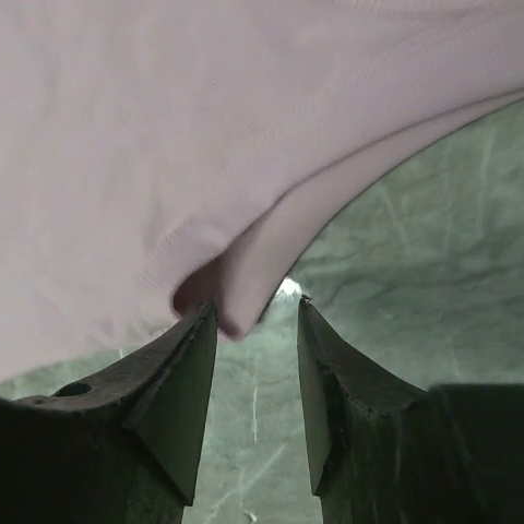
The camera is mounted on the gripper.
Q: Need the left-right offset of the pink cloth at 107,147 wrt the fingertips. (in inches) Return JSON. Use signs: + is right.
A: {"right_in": -2.6}
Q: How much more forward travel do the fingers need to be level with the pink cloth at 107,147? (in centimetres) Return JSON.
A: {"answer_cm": 7.6}
